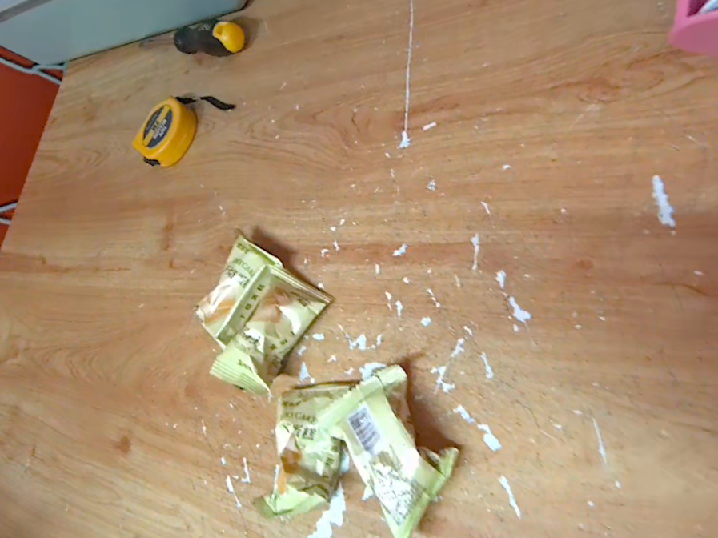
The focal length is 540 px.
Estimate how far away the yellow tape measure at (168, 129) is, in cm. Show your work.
Real size ≈ 6.0 cm
Edges: (148, 162), (185, 105)
Apparent size = √((185 - 148)² + (162 - 105)²) = 68 px
Distance = focal length · real size / apparent size = 540 · 6.0 / 68 = 47.6 cm
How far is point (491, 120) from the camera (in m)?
0.338
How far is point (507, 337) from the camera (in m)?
0.291
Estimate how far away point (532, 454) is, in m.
0.266
